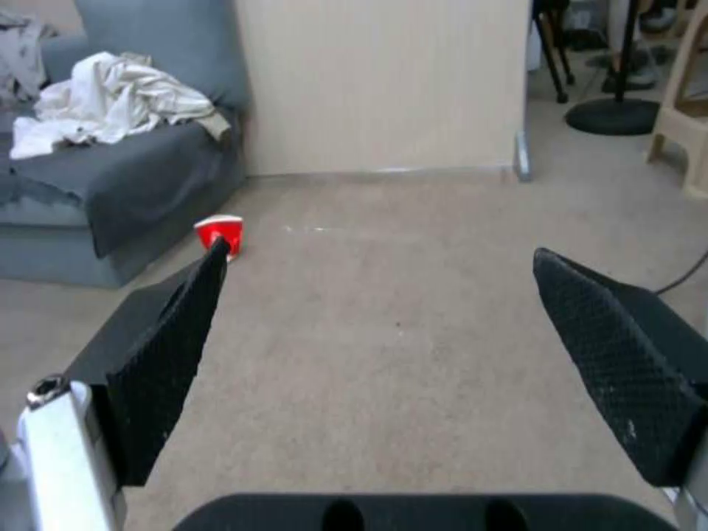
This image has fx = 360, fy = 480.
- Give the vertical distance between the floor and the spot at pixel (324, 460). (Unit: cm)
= 0.0
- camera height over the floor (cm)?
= 49.9
